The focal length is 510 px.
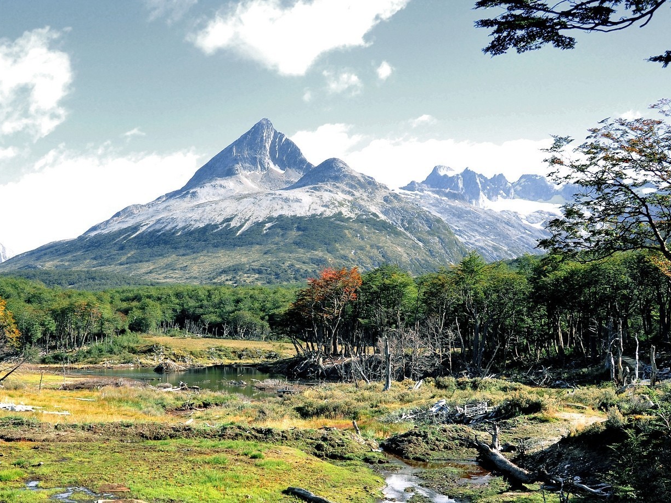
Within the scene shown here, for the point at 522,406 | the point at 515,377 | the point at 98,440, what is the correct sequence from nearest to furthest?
the point at 98,440 → the point at 522,406 → the point at 515,377

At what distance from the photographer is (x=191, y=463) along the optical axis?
17495mm

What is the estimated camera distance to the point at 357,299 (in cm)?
7112

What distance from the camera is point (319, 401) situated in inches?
1457

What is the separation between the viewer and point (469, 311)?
58.9 metres

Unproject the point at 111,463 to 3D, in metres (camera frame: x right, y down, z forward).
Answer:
(-7.82, 7.39, 16.65)

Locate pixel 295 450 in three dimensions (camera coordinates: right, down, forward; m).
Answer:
(-1.76, 8.34, 21.37)

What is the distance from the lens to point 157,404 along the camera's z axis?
126 feet

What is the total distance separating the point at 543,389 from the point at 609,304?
20449mm

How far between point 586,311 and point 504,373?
10.5 m

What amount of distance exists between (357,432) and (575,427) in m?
9.20

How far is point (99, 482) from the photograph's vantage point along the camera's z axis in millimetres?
13824

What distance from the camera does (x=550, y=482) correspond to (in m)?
17.4

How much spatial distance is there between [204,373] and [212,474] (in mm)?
62166

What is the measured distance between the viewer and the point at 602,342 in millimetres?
59976

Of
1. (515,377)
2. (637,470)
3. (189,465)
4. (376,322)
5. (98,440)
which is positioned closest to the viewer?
(637,470)

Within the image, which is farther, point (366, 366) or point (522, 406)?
point (366, 366)

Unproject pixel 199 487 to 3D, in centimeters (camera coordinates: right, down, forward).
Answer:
(-393, 679, 1418)

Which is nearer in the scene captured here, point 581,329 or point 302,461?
point 302,461

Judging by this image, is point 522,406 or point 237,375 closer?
point 522,406

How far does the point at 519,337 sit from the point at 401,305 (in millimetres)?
20546

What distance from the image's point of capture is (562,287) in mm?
57342

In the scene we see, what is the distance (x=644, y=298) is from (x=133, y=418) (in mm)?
50760
